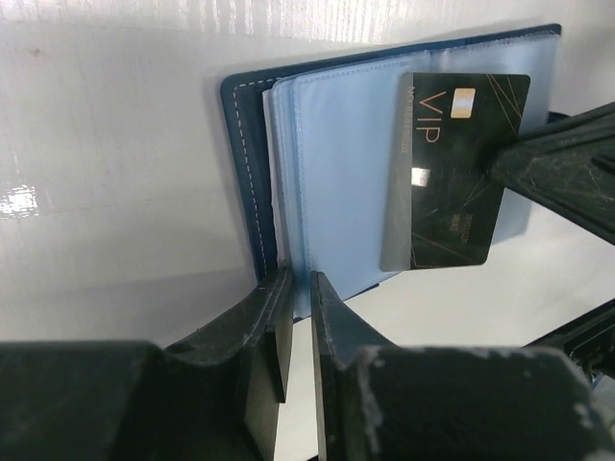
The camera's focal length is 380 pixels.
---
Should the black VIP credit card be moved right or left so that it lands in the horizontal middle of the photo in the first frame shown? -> left
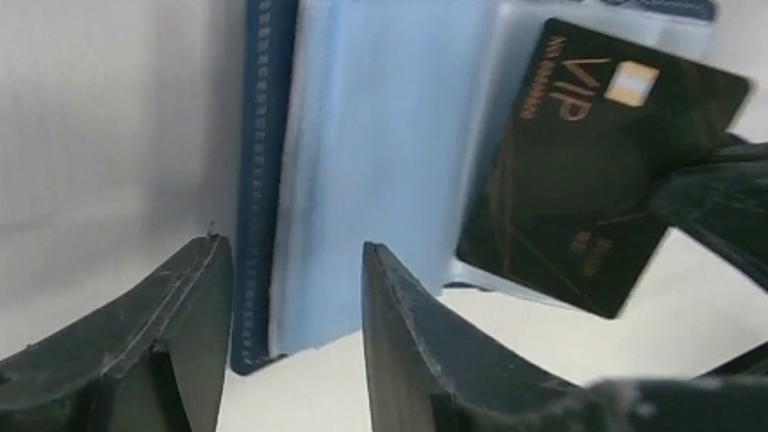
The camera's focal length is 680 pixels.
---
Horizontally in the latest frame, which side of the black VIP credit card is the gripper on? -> left
